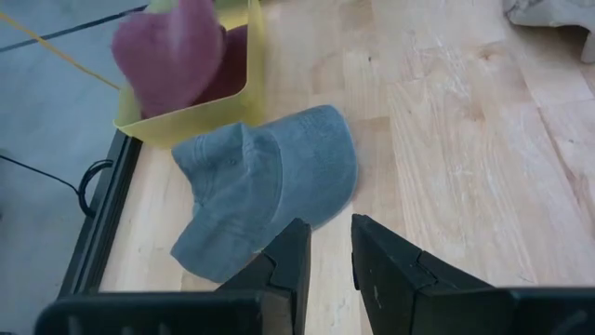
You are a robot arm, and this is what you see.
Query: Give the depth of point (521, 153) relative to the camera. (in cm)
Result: It's roughly 28.0cm from the lens.
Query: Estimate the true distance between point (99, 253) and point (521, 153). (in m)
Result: Best guess: 0.472m.
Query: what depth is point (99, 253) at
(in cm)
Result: I'd estimate 35.9cm.
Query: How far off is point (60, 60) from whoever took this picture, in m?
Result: I'd say 2.548m.
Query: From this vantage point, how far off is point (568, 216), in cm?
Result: Roughly 24.7cm from the viewpoint.
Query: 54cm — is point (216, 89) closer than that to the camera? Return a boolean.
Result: True
